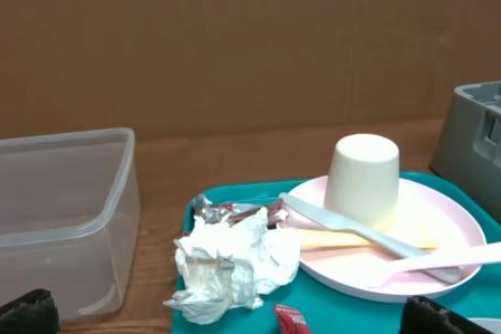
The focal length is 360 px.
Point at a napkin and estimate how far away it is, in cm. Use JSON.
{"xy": [237, 263], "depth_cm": 26.3}
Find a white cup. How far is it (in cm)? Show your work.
Position in the image: (364, 175)
Edges: (357, 219), (373, 135)
Apparent span = √((373 − 357)² + (219 − 135)²) = 86 px
True span ≈ 8.2 cm
Distance = focal length × true span ÷ apparent span = 360 × 8.2 ÷ 86 = 34.3 cm
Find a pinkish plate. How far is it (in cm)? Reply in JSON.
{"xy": [433, 220], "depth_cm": 36.7}
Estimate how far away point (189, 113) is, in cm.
60.0
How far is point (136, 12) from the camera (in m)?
0.516
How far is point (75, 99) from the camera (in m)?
0.579
